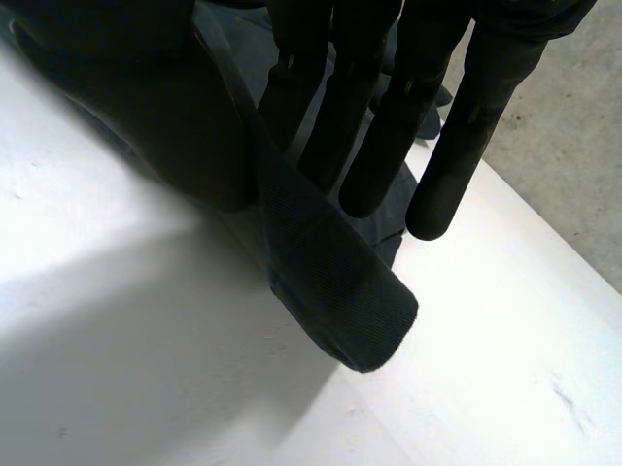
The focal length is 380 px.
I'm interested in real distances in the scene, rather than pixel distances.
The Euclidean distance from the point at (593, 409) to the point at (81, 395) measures 34 centimeters.
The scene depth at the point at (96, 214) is 15 centimeters.
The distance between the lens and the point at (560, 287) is 42 centimeters.
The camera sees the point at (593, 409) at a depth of 28 centimeters.
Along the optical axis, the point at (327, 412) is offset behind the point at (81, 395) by 4 centimeters.
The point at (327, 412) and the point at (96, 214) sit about 12 centimeters from each other.
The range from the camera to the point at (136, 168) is 18 centimeters.
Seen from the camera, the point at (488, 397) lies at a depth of 22 centimeters.
